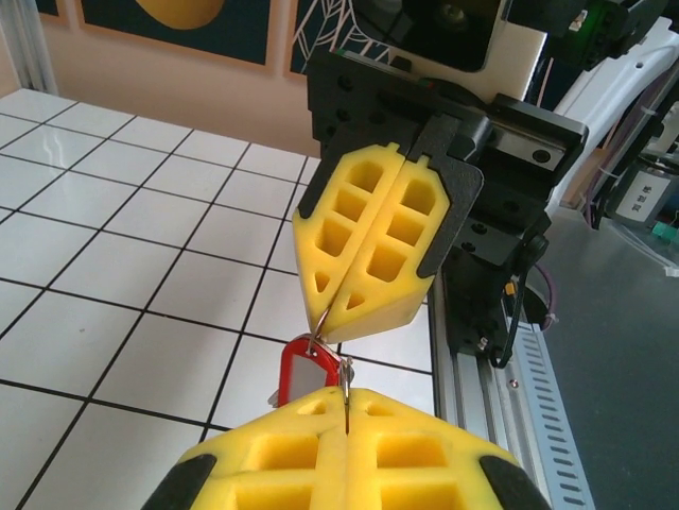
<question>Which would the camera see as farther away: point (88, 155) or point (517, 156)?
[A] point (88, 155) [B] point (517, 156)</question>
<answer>[A] point (88, 155)</answer>
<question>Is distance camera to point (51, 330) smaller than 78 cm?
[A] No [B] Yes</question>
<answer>[B] Yes</answer>
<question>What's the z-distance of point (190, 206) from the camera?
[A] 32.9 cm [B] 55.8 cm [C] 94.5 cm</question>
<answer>[B] 55.8 cm</answer>
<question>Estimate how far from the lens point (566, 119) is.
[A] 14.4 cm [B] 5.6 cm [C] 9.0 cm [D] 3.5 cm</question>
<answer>[A] 14.4 cm</answer>
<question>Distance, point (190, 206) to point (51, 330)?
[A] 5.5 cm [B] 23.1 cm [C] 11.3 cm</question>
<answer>[B] 23.1 cm</answer>
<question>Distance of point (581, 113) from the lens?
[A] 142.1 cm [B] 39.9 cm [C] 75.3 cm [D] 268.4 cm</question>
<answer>[B] 39.9 cm</answer>
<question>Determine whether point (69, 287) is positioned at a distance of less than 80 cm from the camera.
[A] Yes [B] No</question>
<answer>[A] Yes</answer>
